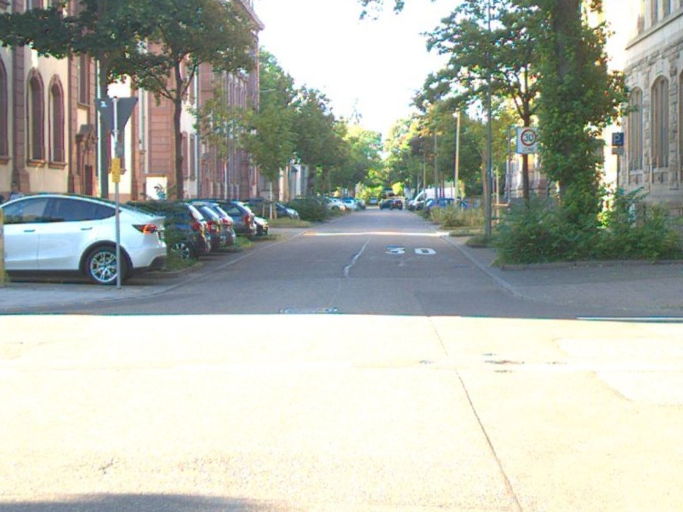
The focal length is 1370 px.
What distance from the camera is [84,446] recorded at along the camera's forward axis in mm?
8703

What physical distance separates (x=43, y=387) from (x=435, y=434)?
157 inches

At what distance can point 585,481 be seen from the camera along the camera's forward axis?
7446 millimetres

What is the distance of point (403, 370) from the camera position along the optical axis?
12134mm

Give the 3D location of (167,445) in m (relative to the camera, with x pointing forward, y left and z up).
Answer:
(8.71, 1.08, -1.12)

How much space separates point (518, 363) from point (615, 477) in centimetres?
523

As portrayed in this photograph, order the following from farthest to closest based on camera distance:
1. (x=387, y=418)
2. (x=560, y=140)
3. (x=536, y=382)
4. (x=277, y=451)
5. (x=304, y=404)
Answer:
(x=560, y=140), (x=536, y=382), (x=304, y=404), (x=387, y=418), (x=277, y=451)

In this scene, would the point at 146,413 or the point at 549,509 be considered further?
the point at 146,413

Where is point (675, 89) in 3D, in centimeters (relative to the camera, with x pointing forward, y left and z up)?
(4430, -1097, 520)

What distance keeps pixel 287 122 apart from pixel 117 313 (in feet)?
182

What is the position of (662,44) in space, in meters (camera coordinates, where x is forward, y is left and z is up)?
(46.65, -11.09, 6.97)

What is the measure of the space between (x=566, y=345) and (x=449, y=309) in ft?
16.4

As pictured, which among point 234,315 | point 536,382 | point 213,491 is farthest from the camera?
point 234,315

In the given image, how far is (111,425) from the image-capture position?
9444mm

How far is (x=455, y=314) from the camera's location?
58.2ft

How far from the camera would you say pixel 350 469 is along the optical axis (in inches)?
307

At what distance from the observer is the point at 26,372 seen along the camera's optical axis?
41.3ft

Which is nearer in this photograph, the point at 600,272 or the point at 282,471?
the point at 282,471

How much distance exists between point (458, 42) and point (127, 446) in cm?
3390

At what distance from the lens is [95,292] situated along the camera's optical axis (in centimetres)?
2382

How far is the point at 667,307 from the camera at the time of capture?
19.2m

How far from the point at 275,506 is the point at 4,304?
15.0 meters

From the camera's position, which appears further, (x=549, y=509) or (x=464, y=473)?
(x=464, y=473)
